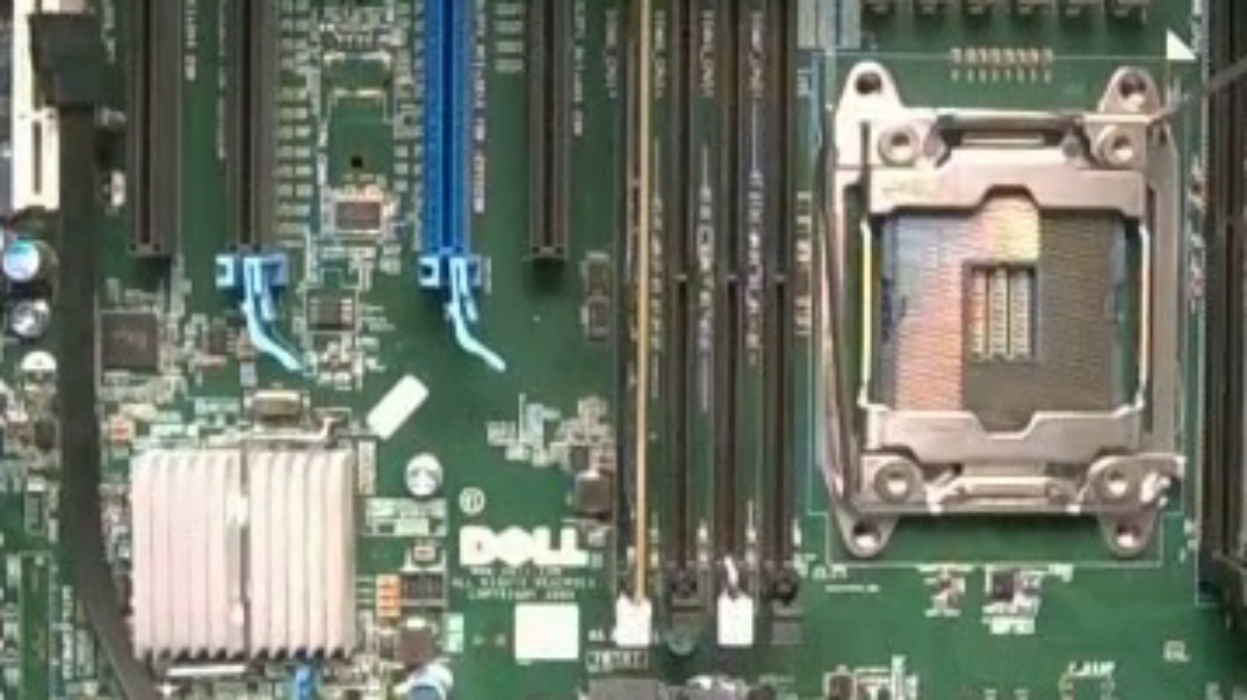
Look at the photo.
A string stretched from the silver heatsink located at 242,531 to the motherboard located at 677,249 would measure 11 centimeters.
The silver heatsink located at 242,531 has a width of 5 centimeters.
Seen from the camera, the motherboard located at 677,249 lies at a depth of 29 centimeters.
